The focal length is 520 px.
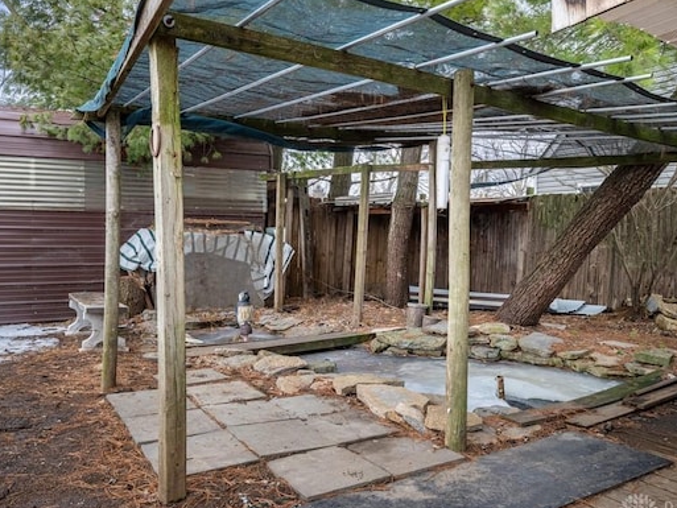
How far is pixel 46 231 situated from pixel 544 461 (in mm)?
6617

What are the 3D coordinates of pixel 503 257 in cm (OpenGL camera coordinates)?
(277, -6, -867)

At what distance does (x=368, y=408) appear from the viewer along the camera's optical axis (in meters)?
3.58

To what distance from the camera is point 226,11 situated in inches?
89.3

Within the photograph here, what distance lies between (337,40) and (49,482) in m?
2.58

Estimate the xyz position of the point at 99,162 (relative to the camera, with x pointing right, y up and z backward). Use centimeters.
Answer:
(-334, 128, -726)

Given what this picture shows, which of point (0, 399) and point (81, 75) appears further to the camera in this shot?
point (81, 75)

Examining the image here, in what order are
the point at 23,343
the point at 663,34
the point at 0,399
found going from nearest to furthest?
the point at 663,34 → the point at 0,399 → the point at 23,343

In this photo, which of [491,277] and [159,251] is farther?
[491,277]

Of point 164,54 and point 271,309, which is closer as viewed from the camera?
point 164,54

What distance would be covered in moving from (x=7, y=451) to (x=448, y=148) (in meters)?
3.06

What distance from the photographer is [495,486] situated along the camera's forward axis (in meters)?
2.51

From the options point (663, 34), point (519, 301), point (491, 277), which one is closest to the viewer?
point (663, 34)

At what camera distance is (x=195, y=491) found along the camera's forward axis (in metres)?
2.39

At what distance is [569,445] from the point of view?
305 centimetres

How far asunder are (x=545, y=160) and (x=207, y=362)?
4.26 m

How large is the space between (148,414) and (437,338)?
3.42m

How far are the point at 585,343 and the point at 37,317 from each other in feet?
22.4

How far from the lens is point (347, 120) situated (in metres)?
4.62

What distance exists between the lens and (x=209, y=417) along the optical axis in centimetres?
332

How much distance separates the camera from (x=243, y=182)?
8188 mm

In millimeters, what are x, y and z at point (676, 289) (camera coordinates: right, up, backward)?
(4632, -487, -7058)

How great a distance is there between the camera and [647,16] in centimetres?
195
